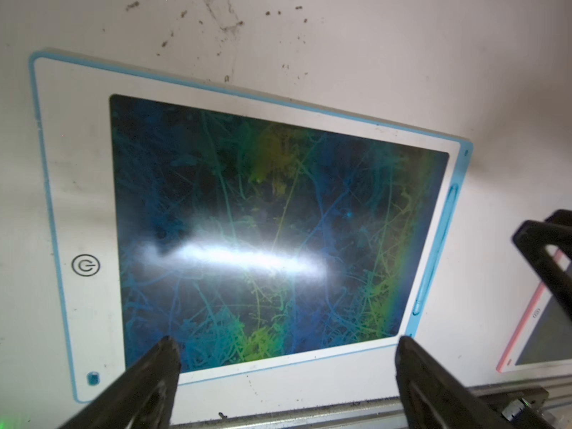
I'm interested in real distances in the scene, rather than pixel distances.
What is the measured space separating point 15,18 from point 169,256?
0.120m

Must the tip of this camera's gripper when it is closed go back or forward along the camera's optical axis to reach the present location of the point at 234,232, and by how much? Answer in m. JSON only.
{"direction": "forward", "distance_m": 0.060}

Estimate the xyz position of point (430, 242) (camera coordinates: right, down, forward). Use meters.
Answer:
(0.130, 0.024, 0.216)

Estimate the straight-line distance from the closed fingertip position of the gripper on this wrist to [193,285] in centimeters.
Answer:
8.6

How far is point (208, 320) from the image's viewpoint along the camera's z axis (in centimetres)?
16.8

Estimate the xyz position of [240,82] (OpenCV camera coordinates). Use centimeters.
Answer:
(-2.6, -7.0, 13.5)

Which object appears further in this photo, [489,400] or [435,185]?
[489,400]

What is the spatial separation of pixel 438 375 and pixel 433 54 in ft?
0.613

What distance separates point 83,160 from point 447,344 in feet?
1.202

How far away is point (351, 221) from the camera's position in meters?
0.182

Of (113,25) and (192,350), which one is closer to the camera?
(113,25)

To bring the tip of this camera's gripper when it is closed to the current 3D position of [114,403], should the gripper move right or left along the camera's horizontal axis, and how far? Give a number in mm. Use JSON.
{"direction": "left", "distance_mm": 46}

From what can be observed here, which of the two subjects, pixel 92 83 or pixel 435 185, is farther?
pixel 435 185

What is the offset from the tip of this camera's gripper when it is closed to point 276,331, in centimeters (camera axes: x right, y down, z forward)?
(-0.8, 3.6, 9.4)

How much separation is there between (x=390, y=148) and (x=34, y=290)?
23.4 cm

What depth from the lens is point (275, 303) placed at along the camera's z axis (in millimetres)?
181

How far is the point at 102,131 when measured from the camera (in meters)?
0.119

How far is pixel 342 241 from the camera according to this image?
184 millimetres

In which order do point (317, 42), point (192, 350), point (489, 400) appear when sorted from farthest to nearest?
point (489, 400), point (192, 350), point (317, 42)

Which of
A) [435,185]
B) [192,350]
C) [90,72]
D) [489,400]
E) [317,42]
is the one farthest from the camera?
[489,400]

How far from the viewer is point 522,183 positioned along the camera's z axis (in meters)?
0.237

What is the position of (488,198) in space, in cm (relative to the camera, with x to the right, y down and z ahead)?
(19.3, -1.5, 22.7)

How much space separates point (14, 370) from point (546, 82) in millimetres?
437

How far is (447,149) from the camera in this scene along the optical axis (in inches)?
7.55

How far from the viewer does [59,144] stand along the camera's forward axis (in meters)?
0.115

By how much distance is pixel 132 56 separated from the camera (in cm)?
11.7
